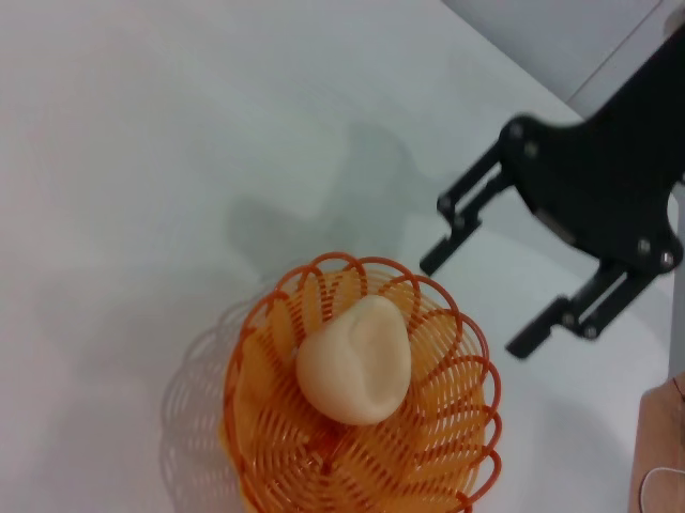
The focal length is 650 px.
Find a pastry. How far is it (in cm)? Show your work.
Position in the image: (355, 362)
Edges: (311, 403), (407, 334)
Apparent size = √((407 − 311)² + (403 − 334)²) = 118 px
True size ≈ 6.2 cm
Depth = focal length × true size ÷ apparent size = 650 × 6.2 ÷ 118 = 34.2 cm
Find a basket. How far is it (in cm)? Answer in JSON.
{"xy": [450, 450], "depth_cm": 32.8}
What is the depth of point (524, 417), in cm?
41.1
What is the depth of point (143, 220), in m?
0.36
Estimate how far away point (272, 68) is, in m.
0.49
